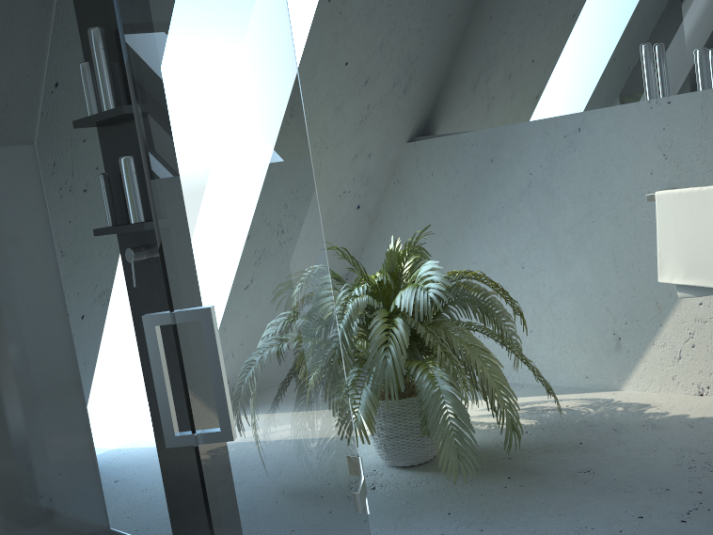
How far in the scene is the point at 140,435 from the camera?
2.56 metres

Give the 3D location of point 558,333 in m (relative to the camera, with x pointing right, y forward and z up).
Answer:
(0.93, 3.84, -0.30)

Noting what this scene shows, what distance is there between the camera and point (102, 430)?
2711mm

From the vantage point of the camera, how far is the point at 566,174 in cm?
367

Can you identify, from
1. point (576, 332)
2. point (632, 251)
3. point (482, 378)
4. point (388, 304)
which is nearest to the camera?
point (482, 378)

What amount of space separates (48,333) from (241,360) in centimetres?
178

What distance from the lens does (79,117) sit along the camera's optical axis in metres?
2.45

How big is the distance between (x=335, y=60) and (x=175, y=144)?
2608mm

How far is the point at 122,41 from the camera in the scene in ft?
2.80

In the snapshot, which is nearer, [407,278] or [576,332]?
[407,278]

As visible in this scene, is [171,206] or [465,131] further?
[465,131]

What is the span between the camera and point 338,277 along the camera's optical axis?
310 cm

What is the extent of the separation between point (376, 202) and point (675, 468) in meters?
2.11

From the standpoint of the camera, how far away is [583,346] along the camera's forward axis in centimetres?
377

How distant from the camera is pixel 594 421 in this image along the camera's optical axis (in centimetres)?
333

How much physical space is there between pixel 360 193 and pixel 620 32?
141 cm

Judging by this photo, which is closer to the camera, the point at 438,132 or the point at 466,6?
the point at 466,6

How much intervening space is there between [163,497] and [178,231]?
1.82 metres

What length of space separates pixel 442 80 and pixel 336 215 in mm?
847

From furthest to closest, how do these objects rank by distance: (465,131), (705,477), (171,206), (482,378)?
(465,131)
(482,378)
(705,477)
(171,206)

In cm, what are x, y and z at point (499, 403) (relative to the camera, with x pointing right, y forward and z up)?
(49, 284, -46)

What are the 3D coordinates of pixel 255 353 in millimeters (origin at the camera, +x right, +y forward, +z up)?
(-143, 1176, -121)

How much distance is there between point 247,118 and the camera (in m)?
1.32
